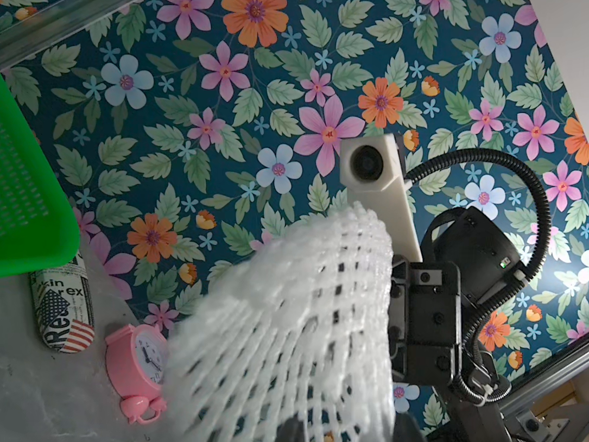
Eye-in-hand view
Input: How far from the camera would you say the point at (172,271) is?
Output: around 0.749 metres
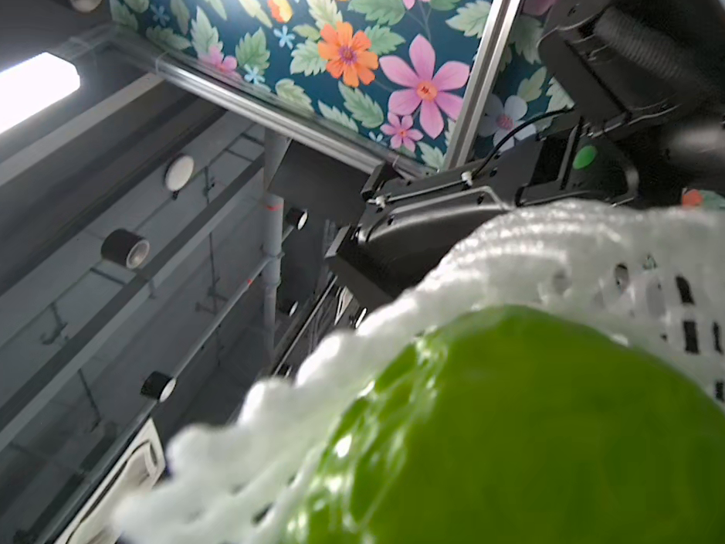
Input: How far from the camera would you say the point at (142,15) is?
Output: around 0.838 metres
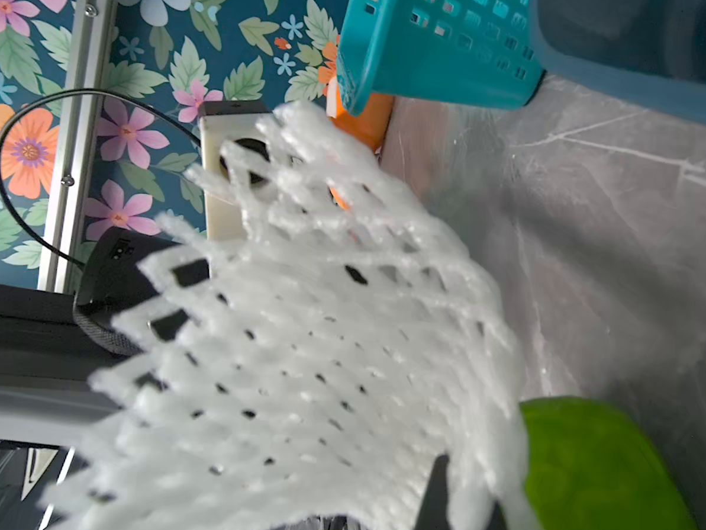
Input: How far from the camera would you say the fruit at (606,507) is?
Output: around 0.090 metres
